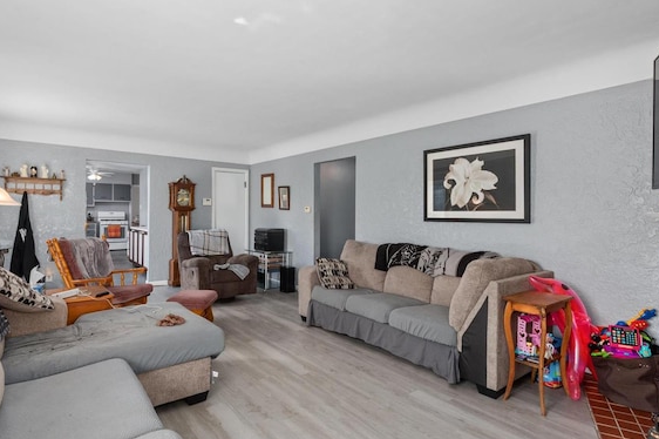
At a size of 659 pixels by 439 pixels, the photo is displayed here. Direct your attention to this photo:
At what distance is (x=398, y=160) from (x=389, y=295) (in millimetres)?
1638

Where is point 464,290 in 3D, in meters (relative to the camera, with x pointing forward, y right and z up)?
(2.86, 1.01, -0.53)

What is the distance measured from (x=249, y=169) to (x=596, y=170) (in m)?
5.79

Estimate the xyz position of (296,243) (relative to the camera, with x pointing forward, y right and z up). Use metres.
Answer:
(6.29, -0.57, -0.40)

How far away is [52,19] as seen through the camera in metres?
2.27

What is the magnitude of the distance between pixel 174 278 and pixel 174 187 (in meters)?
1.57

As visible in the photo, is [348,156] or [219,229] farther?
[219,229]

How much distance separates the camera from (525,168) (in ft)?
11.1

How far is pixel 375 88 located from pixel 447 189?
1294 millimetres

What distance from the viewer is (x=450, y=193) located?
398 centimetres

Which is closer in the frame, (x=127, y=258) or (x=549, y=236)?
(x=549, y=236)

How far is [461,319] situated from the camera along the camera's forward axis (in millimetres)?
2889

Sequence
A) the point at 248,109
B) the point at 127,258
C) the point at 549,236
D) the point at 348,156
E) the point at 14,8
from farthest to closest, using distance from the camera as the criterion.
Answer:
the point at 127,258 > the point at 348,156 > the point at 248,109 > the point at 549,236 > the point at 14,8

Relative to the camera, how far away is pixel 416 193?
14.3 feet

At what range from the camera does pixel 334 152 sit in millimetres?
5488

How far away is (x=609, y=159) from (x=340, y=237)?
4.29m

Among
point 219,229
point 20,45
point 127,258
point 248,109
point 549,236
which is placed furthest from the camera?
point 127,258

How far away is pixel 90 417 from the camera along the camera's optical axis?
5.02 ft

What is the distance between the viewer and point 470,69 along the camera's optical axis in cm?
318

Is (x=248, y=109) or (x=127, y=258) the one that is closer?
(x=248, y=109)

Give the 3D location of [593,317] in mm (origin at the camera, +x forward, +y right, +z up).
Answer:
(3063, 2089, -772)

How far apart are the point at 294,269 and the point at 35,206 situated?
12.9 feet

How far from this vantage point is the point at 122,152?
19.5ft
